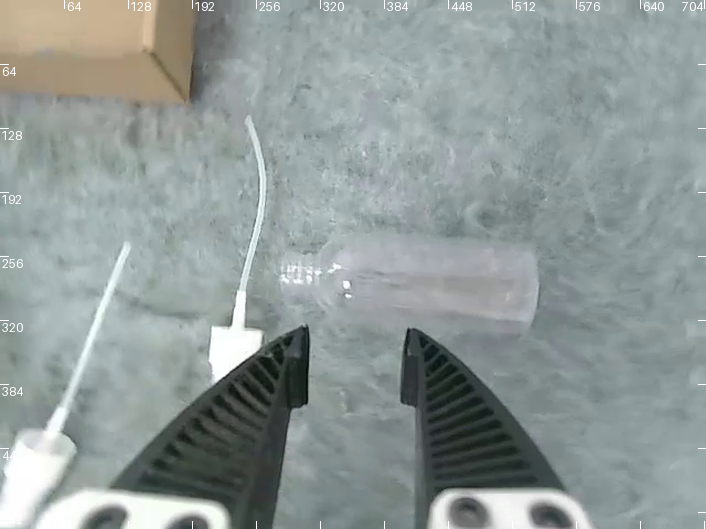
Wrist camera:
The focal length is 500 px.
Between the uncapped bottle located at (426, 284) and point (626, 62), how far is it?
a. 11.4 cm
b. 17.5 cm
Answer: b. 17.5 cm
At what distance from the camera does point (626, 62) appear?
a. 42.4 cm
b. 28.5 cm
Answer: b. 28.5 cm
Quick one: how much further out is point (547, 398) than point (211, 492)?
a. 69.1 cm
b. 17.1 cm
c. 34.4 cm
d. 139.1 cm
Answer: b. 17.1 cm
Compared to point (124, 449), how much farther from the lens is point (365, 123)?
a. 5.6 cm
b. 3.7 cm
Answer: b. 3.7 cm
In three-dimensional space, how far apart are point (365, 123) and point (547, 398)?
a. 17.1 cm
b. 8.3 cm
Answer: a. 17.1 cm
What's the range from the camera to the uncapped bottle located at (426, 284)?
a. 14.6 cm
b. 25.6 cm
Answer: b. 25.6 cm
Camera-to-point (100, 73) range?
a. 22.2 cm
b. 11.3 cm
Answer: a. 22.2 cm
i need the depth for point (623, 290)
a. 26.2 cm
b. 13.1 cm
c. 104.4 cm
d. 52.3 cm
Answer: a. 26.2 cm
